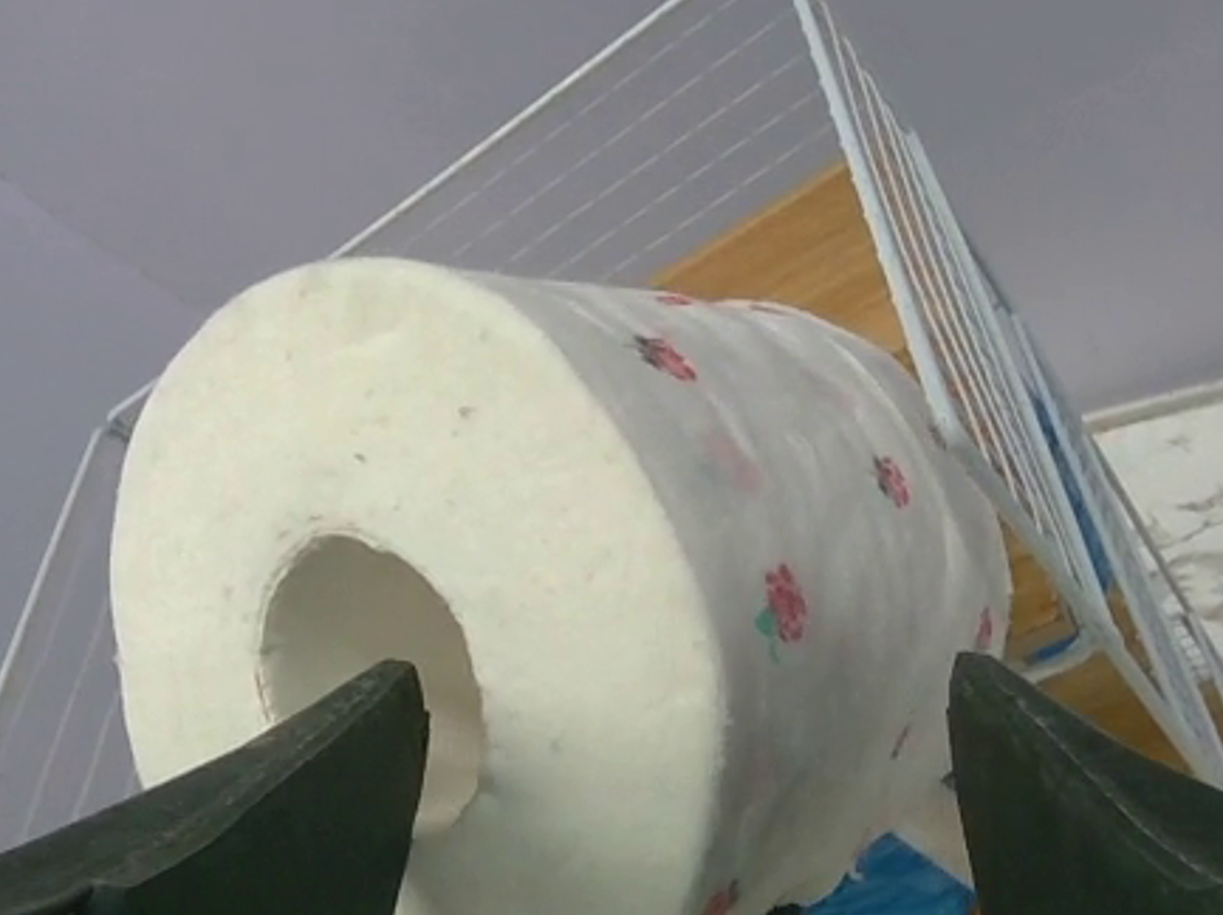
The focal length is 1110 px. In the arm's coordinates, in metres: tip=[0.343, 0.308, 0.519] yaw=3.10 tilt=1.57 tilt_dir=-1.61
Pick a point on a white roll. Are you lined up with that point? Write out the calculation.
White roll: at (673, 546)
Spot straight below the gripper: (682, 686)
Error right in the picture ≈ 0.020 m
Error up in the picture ≈ -0.006 m, after correcting for the viewing angle (in raw pixels, the point is above the landing spot)
Picture right, in the arm's axes = (cos(yaw), sin(yaw)) = (cos(3.10), sin(3.10)) = (-0.999, 0.042)
Picture up, in the arm's axes = (-sin(yaw), cos(yaw)) = (-0.042, -0.999)
Move = error right × picture right + error up × picture up = 0.020 × (-0.999, 0.042) + (-0.006) × (-0.042, -0.999) = (-0.020, 0.007) m
New position = tip + move = (0.343, 0.308) + (-0.020, 0.007) = (0.323, 0.315) m
Length of the move = √((-0.020)² + 0.007²) = 0.021 m
Lined up (within 0.02 m)? 0.021 ≥ 0.02, so no
